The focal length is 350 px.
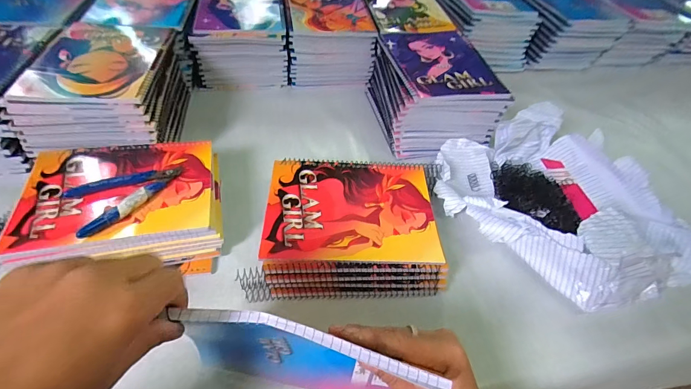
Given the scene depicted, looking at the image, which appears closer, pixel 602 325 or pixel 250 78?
pixel 602 325

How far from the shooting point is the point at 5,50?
0.458 metres

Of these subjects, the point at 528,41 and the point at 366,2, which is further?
the point at 528,41

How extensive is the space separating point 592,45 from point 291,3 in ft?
2.141

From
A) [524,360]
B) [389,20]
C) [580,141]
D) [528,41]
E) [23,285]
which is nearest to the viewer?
[23,285]

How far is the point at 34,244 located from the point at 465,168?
1.711 feet

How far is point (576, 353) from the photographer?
388 mm

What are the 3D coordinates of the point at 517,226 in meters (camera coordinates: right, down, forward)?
(0.202, 0.037, 0.412)

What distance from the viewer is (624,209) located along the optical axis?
0.478 metres

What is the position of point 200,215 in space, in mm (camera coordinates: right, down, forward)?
(-161, 23, 387)

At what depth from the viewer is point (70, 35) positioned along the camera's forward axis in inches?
19.61

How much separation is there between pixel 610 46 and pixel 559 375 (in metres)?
0.750

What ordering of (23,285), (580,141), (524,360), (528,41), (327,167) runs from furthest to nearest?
(528,41) > (580,141) > (327,167) > (524,360) > (23,285)

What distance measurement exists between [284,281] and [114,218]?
7.40 inches

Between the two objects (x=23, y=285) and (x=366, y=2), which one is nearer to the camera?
(x=23, y=285)

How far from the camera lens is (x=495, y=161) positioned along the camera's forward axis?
0.543 meters

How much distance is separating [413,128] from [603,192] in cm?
28.6

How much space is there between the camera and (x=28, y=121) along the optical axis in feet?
1.350

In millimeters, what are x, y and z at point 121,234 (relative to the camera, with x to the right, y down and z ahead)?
(-229, 41, 357)

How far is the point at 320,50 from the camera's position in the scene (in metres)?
0.607

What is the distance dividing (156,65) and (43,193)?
8.26 inches

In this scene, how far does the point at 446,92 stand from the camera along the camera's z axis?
0.488 meters

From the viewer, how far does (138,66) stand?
1.516 feet
